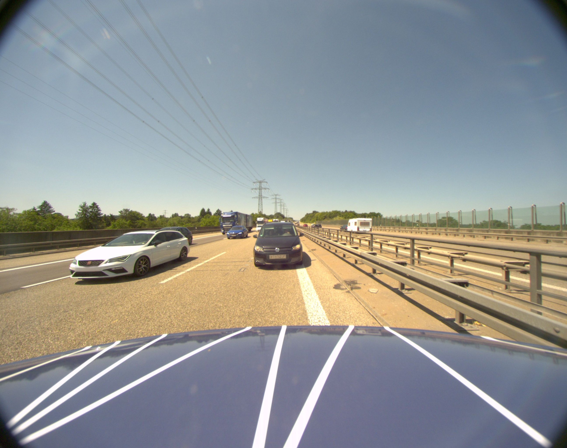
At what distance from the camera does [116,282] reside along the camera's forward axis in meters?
5.64

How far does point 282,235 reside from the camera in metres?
9.58

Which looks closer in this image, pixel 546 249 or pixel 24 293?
pixel 24 293

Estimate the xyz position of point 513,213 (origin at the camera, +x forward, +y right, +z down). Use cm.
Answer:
(2107, 2425, -139)

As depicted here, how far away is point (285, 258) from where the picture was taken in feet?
21.0

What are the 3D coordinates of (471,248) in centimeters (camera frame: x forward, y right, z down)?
(1434, 1349, 158)

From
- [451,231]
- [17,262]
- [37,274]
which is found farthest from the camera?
[451,231]

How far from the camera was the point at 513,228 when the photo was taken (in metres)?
21.0

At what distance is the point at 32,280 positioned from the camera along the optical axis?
21.9ft

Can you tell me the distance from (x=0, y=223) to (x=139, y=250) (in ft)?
407

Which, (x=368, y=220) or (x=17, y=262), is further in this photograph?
(x=368, y=220)

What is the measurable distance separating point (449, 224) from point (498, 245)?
1310 centimetres

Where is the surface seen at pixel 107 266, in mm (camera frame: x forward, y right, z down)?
(5586, -4977, 1121)

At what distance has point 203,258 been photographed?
33.8 feet

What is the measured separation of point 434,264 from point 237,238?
18.9 metres

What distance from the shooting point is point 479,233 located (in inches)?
961

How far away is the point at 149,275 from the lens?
701 cm

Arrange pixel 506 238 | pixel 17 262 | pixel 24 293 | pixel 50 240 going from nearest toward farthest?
pixel 24 293 → pixel 17 262 → pixel 50 240 → pixel 506 238

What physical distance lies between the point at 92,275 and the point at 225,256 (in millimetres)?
5789

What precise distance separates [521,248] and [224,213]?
34377 millimetres

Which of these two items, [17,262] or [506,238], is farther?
[506,238]

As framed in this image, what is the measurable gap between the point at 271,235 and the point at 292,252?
229 cm

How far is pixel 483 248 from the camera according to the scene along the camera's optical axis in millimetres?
14597
